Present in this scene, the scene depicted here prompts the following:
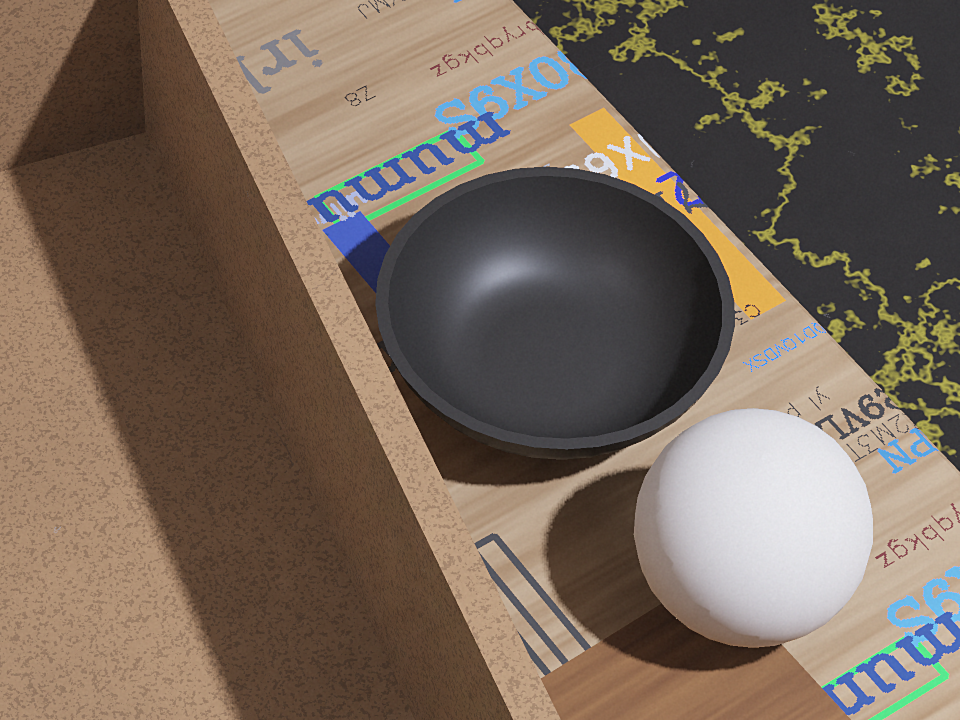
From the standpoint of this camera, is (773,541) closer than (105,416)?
Yes

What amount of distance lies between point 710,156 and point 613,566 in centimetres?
122.4

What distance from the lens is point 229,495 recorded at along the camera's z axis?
2.286 feet

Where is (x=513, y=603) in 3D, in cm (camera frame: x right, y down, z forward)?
(0.8, 5.6, 68.6)

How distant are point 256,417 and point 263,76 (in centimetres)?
11.2

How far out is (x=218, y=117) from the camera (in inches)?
26.66

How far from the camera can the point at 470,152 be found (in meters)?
0.77

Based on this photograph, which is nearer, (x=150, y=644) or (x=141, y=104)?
(x=150, y=644)

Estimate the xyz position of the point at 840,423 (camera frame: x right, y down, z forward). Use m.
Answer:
(0.086, 0.015, 0.721)

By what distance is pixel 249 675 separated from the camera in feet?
2.19

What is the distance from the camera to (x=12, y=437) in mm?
704

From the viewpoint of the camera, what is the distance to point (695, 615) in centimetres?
65.6

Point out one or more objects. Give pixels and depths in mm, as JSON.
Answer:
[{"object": "ball", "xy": [753, 527], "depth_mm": 643}]

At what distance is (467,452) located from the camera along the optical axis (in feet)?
2.33

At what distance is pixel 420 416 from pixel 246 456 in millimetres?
43

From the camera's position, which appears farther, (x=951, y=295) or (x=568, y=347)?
(x=951, y=295)

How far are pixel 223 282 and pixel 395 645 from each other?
0.369 feet

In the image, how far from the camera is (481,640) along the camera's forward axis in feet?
1.94
